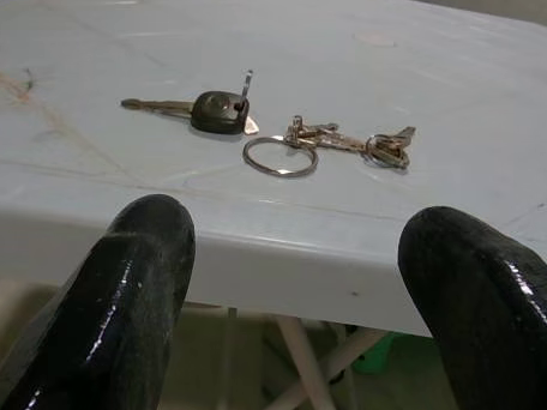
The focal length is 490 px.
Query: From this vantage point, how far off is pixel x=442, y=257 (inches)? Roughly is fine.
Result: 4 inches.
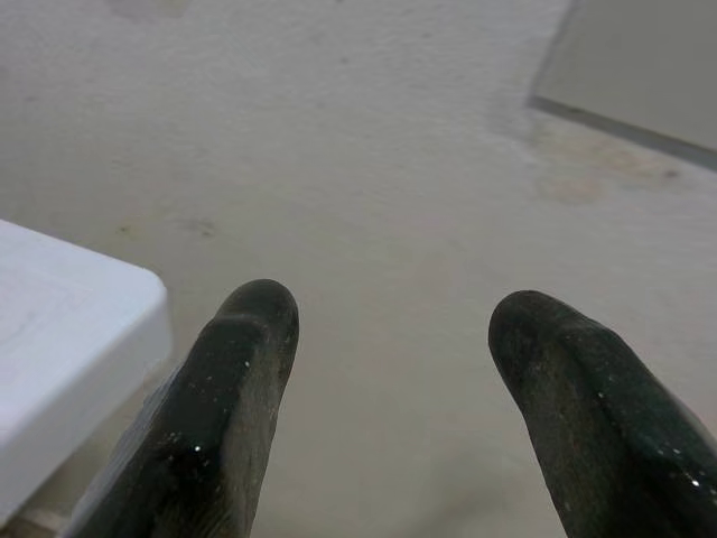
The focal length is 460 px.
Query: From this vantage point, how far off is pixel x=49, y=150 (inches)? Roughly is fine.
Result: 14 inches.
